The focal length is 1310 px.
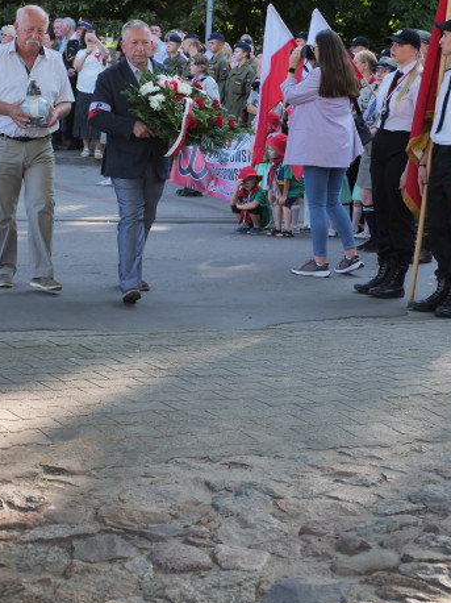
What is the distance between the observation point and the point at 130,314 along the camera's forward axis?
9.26m

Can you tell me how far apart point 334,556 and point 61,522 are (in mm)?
976

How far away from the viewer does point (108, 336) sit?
26.6 feet

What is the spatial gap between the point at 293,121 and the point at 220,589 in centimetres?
755

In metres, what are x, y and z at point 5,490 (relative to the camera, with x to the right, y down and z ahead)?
(-0.83, 0.71, 4.93)

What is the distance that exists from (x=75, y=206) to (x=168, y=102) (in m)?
7.14

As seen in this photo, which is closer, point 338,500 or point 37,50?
point 338,500

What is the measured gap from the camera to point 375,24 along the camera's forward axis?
39126mm

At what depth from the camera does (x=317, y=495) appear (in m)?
5.11

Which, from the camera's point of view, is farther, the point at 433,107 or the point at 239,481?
the point at 433,107

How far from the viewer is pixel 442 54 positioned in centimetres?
1015

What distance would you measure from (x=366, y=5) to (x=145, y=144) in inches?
1188

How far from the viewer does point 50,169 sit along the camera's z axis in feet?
32.1

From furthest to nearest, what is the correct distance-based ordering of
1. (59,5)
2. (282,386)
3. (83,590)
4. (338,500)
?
1. (59,5)
2. (282,386)
3. (338,500)
4. (83,590)

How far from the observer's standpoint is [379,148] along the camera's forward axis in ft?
35.2

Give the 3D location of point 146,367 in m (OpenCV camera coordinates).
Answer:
(-0.43, 0.37, 7.18)

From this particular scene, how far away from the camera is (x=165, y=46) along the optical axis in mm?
21914

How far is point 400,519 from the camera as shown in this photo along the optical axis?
489 cm

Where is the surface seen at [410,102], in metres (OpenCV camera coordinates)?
(1.49, -1.60, 10.51)

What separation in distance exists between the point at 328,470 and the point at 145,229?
4.71 m

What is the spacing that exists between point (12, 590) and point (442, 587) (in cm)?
140

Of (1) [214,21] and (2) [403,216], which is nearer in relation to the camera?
(2) [403,216]

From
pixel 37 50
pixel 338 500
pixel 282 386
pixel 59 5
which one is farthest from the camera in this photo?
pixel 59 5
